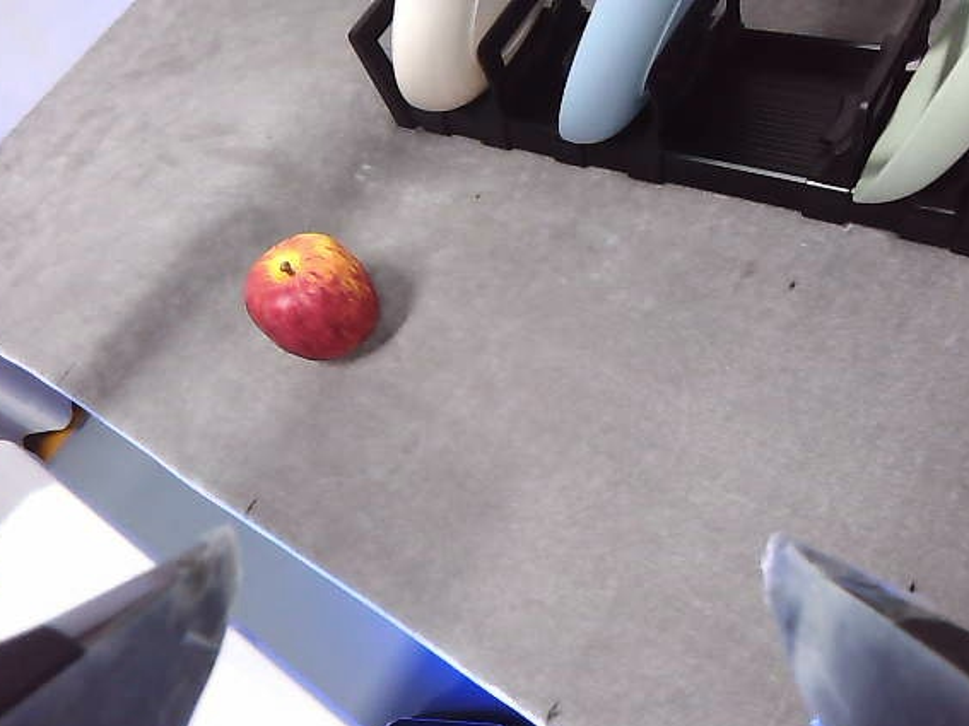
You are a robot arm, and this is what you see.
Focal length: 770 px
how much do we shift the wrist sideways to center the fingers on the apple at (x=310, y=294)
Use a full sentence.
The horizontal offset in the image from the tool tip to the apple at (x=310, y=294) is 11.2 centimetres left.

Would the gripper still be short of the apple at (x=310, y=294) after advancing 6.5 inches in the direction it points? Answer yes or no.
yes

